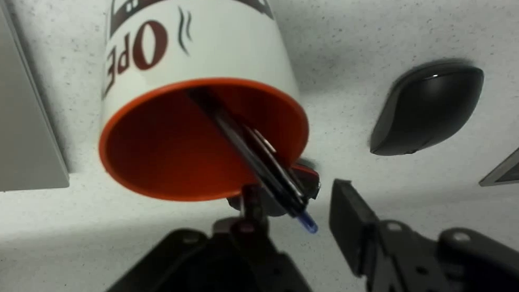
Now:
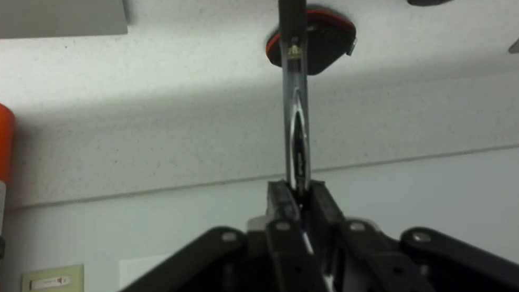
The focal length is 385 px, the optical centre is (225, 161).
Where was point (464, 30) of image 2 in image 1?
[432, 169]
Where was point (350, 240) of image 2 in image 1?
on the gripper
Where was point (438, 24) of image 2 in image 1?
[405, 165]
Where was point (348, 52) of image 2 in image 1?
[313, 196]
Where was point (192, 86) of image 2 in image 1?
[150, 219]
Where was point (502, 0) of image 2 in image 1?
[467, 146]
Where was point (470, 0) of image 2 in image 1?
[435, 147]
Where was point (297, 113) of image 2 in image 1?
moved
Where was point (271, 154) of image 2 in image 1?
hidden
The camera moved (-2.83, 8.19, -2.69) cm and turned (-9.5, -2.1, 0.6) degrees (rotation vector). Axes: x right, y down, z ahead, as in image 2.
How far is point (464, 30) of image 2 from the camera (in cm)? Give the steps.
Match in image 1: (432, 169)
Lens distortion: small
Without the rotation = (432, 169) rotated by (9.5, 2.1, -0.6) degrees = (453, 102)
Parallax in y = 102 - 30 = 72 px
Pixels from centre = 102 - 161 = -59 px
Depth = (focal length × move down - pixels from centre × move ahead) / parallax = (385 × 8.19 - (-59) × (-2.69)) / 72 = (3153.15 - 158.71) / 72 = 2994.44 / 72 = 41.6 cm
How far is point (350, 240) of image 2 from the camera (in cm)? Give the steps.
Match in image 1: it moves with the camera, so can't triangulate
Depth by eye ≈ 12.0 cm
